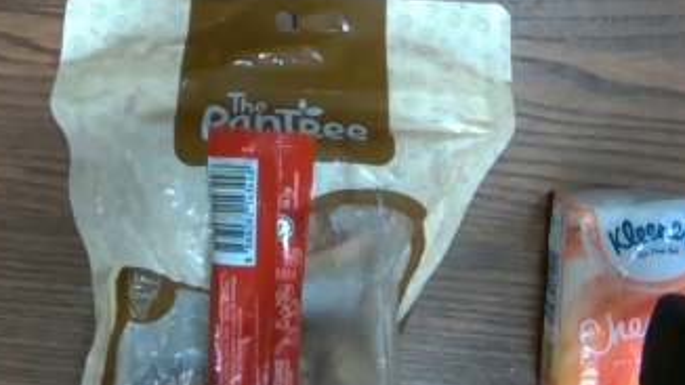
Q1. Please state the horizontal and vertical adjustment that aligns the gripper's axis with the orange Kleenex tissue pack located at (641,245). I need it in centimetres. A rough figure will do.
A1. 12cm right; 7cm down.

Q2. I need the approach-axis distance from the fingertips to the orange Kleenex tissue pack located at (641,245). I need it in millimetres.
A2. ~103mm.

